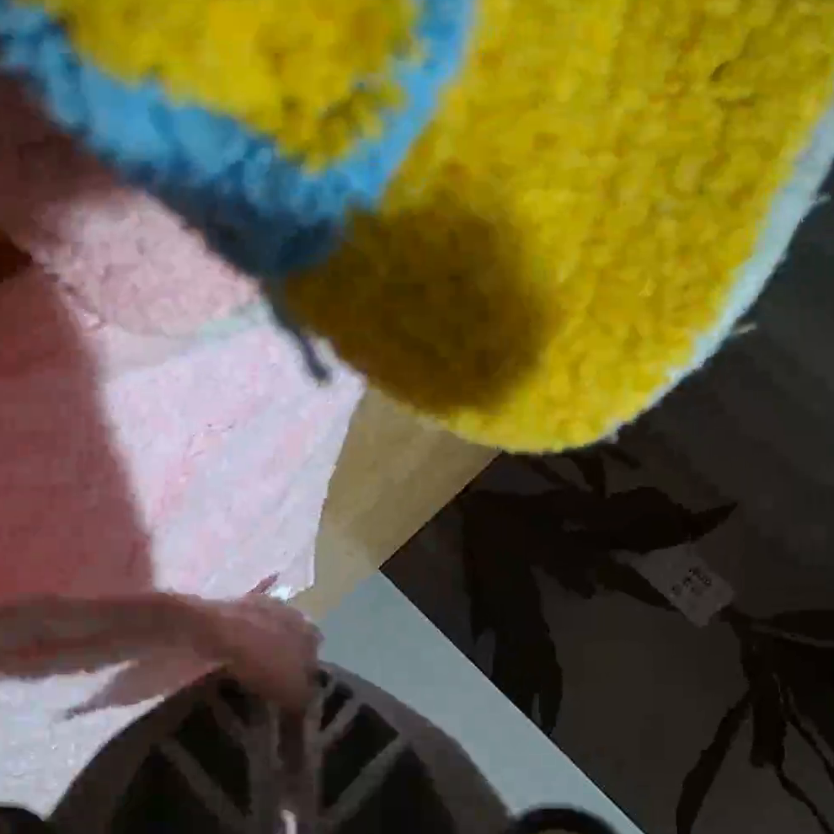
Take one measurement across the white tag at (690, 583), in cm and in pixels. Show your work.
Physical size ~ 12.0 cm
Edges: (658, 552), (719, 612)
Size in pixels = sqrt((719 - 658)**2 + (612 - 552)**2) = 86 px
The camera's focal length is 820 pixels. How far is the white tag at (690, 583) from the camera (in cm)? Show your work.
Distance = focal length * physical size / size in pixels = 820 * 12.0 / 86 = 114.4 cm
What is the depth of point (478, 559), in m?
1.247
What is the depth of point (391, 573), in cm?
122.7
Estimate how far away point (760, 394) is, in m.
1.153
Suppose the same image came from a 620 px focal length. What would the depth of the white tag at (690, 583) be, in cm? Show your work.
Distance = focal length * physical size / size in pixels = 620 * 12.0 / 86 = 86.5 cm
